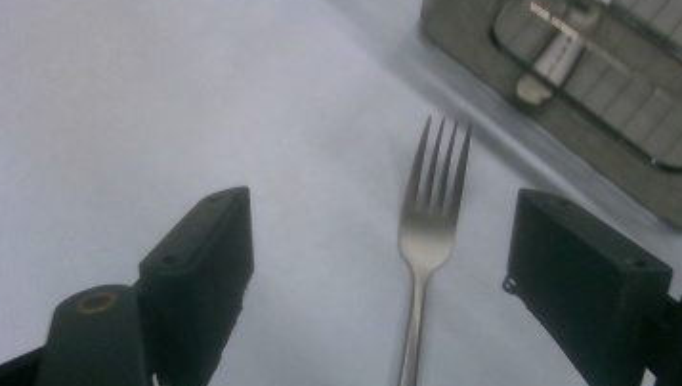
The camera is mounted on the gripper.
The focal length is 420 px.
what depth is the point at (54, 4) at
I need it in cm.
21.0 cm

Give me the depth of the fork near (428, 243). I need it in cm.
17.8 cm

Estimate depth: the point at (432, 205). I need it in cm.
18.1 cm

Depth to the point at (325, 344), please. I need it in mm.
175 mm

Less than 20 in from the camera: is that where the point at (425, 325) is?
yes

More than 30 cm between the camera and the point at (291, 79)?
no

